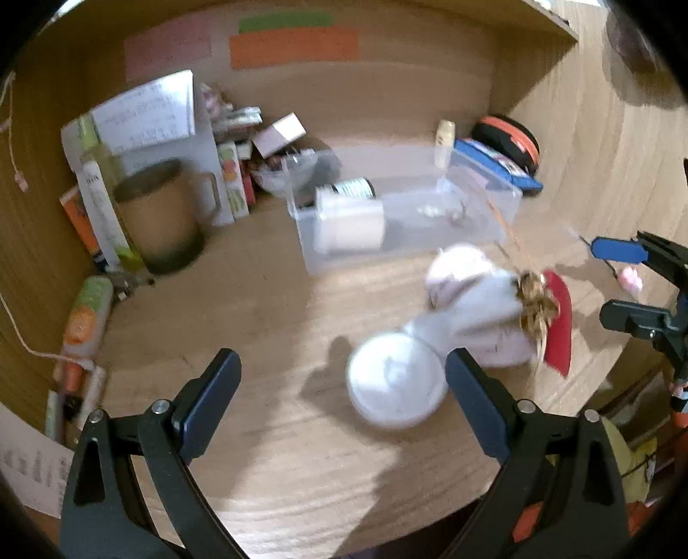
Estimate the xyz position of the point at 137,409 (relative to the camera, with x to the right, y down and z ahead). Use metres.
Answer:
(-0.169, 0.107, 0.147)

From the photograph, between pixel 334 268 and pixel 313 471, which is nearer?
pixel 313 471

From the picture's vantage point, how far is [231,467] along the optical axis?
0.421ft

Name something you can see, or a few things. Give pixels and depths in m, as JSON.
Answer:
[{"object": "white disc", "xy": [394, 380], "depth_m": 0.151}]

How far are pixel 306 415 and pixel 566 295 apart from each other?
0.669ft

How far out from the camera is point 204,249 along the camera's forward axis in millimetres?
297

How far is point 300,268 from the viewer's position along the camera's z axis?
26.7 centimetres

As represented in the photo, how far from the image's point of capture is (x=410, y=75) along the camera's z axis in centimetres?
36.7

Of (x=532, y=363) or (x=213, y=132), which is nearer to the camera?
(x=532, y=363)

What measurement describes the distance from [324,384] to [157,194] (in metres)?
0.232

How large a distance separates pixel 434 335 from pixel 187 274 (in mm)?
260

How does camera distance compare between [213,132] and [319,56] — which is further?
[319,56]

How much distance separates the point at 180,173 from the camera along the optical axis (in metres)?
0.226

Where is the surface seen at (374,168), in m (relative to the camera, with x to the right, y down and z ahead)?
(0.043, -0.156, 0.351)

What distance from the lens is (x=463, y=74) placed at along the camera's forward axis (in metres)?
0.375

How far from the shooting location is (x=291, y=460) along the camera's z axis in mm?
136

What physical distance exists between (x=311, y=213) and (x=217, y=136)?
18.3 cm

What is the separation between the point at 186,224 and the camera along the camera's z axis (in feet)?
0.829
